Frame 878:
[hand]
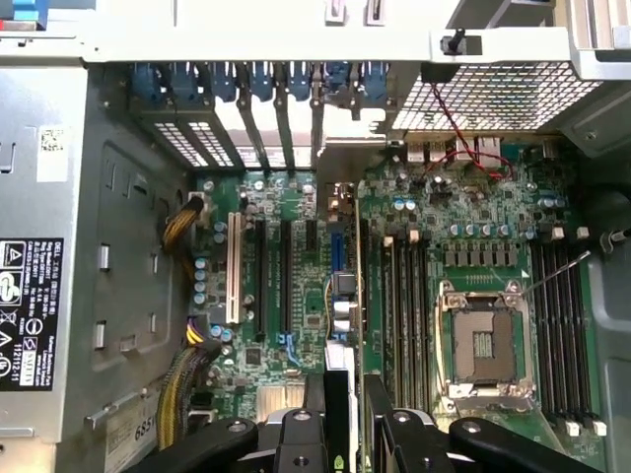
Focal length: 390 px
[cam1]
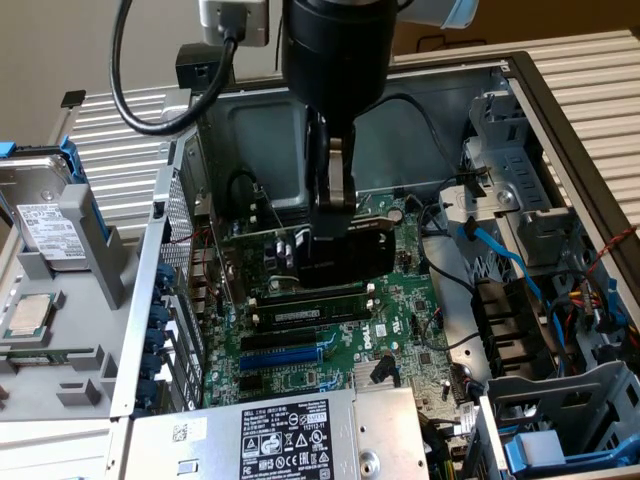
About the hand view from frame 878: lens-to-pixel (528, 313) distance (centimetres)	31
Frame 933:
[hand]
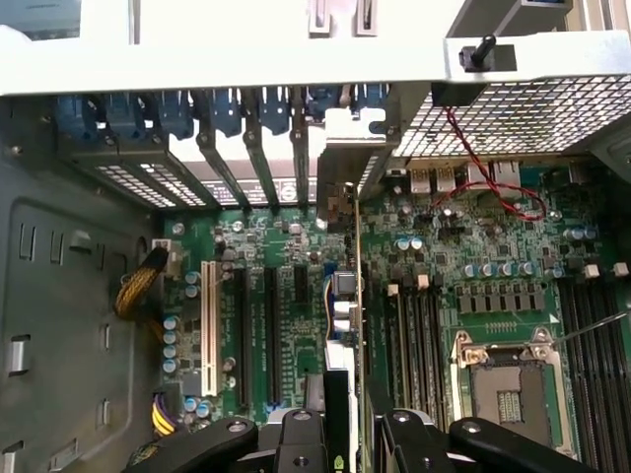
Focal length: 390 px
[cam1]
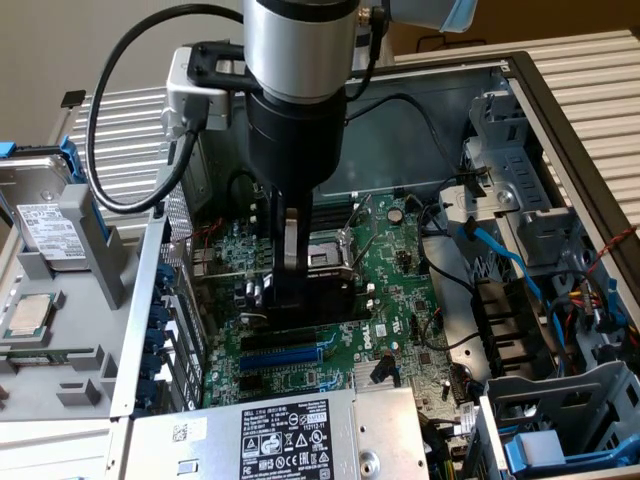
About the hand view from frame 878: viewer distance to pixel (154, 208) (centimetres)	26
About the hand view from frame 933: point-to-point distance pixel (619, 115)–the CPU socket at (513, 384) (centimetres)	17
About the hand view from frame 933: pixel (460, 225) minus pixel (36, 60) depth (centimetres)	15
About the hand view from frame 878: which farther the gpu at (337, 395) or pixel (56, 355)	pixel (56, 355)
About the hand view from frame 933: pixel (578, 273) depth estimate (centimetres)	27
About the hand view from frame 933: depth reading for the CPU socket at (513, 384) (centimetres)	26
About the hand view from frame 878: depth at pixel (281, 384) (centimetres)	30
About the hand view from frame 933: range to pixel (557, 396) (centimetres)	26
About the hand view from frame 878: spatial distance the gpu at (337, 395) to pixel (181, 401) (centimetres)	14
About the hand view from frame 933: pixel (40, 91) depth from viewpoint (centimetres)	13
